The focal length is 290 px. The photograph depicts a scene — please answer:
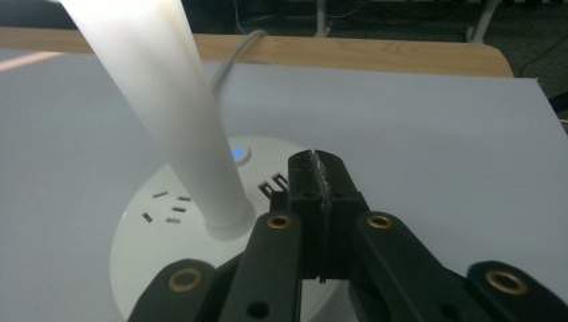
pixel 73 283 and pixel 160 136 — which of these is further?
pixel 73 283

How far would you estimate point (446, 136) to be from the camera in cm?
20.1

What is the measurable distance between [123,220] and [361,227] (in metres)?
0.124

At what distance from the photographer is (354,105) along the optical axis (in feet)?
0.762

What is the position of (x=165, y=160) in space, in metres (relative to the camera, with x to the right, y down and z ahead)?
(-0.085, -0.001, 0.211)

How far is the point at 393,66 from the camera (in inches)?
11.73

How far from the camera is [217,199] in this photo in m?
0.112

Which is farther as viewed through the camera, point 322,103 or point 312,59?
point 312,59

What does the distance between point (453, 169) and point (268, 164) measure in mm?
118

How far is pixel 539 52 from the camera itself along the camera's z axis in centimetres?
136.2

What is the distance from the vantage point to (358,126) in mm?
216

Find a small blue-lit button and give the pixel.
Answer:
[237, 153]

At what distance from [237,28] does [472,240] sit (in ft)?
5.956

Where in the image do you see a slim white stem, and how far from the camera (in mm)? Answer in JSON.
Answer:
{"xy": [166, 106], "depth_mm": 77}

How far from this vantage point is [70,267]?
16.3cm

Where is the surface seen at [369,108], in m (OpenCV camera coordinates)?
(0.068, -0.042, 0.228)

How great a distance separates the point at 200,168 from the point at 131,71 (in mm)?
38

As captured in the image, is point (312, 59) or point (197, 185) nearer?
point (197, 185)

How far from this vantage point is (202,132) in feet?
0.287
